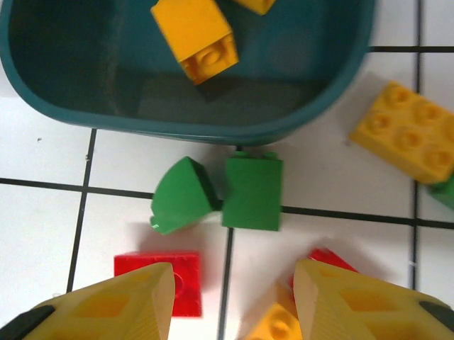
Q: If the photo were flipped vertically, which side would the yellow plate at (401, 134) be on, left or right?
A: right
Q: Compared with the spot now at the image centre, does the yellow plate at (401, 134) slip out of the picture later or earlier when the camera turns left?
A: earlier
